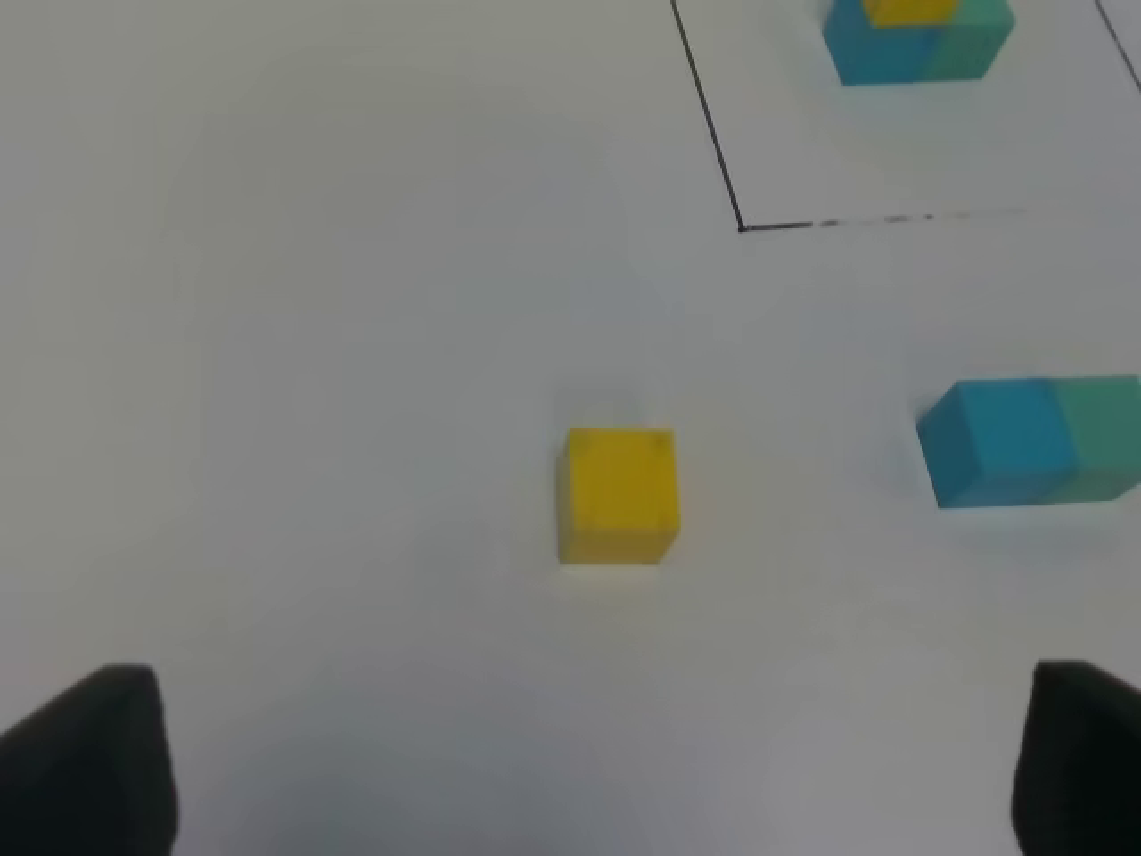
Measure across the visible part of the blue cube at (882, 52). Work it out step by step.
True span ≈ 5.4 cm
Edge pixels: (824, 33), (926, 66)
Span in the image = √((926 - 824)² + (66 - 33)²) = 107 px
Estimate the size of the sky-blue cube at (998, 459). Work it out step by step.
True span ≈ 5.2 cm
Edge pixels: (994, 381), (1001, 506)
Span in the image = √((1001 - 994)² + (506 - 381)²) = 125 px
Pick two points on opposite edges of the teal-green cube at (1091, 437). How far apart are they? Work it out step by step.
True span ≈ 5.3 cm
Edge pixels: (1091, 377), (1091, 502)
Span in the image = 502 - 377 = 125 px
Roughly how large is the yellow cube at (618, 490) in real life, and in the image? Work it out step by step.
True span ≈ 5.1 cm
Edge pixels: (618, 430), (618, 562)
Span in the image = 562 - 430 = 132 px
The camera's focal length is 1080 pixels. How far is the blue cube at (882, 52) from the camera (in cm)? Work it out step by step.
Distance = focal length × true span / span in the image = 1080 × 5.4 / 107 = 54.5 cm
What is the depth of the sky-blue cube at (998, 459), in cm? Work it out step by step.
Distance = focal length × true span / span in the image = 1080 × 5.2 / 125 = 44.9 cm
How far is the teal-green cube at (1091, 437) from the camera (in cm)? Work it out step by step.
Distance = focal length × true span / span in the image = 1080 × 5.3 / 125 = 45.8 cm
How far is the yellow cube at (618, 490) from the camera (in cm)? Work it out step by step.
Distance = focal length × true span / span in the image = 1080 × 5.1 / 132 = 41.7 cm
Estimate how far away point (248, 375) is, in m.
0.442
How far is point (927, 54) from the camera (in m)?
0.545
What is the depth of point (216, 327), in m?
0.451
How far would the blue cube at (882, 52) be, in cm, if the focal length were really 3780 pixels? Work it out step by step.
Distance = focal length × true span / span in the image = 3780 × 5.4 / 107 = 190.8 cm
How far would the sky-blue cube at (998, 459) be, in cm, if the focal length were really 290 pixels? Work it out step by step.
Distance = focal length × true span / span in the image = 290 × 5.2 / 125 = 12.1 cm
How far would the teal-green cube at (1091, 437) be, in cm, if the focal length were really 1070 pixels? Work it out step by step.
Distance = focal length × true span / span in the image = 1070 × 5.3 / 125 = 45.4 cm
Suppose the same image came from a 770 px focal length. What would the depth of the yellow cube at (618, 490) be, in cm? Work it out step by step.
Distance = focal length × true span / span in the image = 770 × 5.1 / 132 = 29.7 cm
